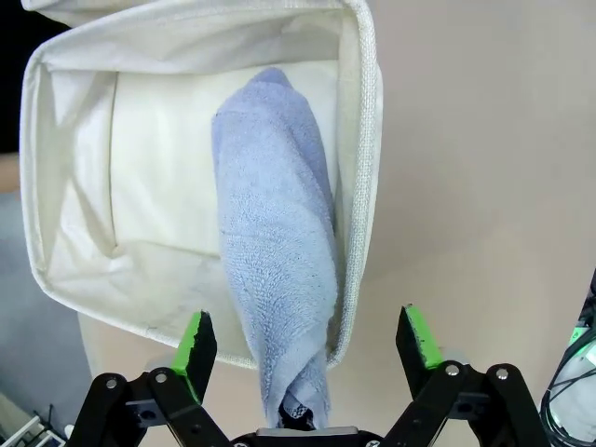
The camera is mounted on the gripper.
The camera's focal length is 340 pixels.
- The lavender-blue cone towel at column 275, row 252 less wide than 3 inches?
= yes
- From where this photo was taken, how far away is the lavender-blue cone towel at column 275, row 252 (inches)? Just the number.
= 6.3
